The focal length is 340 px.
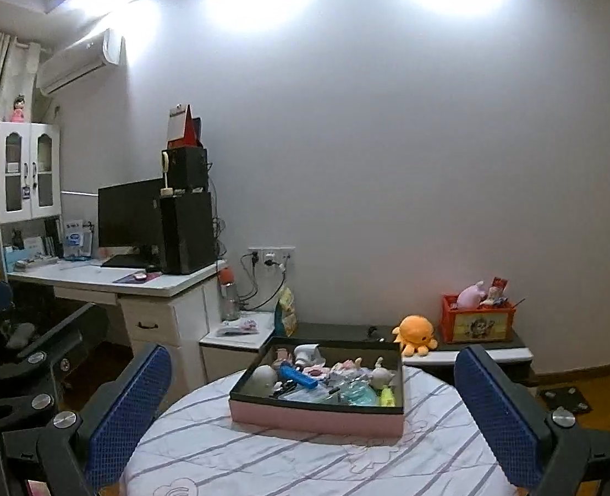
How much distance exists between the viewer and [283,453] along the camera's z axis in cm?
42.7

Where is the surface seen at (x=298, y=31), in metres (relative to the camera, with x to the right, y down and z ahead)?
(-0.035, -1.113, 1.489)

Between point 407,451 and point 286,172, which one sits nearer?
point 407,451

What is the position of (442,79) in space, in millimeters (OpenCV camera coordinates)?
(650, -802, 1376)

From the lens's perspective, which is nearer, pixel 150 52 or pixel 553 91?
pixel 553 91

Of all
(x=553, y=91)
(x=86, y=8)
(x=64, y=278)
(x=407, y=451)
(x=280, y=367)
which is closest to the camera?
(x=407, y=451)

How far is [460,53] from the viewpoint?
1.33 meters

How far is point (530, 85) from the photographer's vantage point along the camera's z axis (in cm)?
126.6

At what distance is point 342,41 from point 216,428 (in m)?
1.67

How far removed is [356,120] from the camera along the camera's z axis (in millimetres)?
1506

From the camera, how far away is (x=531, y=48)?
1.22 m

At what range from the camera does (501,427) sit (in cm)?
8.0

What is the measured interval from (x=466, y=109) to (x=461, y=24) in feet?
1.56

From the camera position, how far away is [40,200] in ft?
6.15

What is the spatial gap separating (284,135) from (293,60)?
40.1 centimetres

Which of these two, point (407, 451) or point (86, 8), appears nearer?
point (407, 451)

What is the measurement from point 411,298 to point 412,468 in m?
1.26

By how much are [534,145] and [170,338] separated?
1.88 metres

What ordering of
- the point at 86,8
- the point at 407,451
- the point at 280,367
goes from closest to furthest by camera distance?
the point at 407,451 → the point at 280,367 → the point at 86,8

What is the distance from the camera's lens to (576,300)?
1363 millimetres

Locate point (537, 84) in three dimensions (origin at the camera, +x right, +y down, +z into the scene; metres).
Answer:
(1.157, -0.821, 1.254)

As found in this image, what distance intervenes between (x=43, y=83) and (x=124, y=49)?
0.81 metres

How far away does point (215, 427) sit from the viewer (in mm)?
483
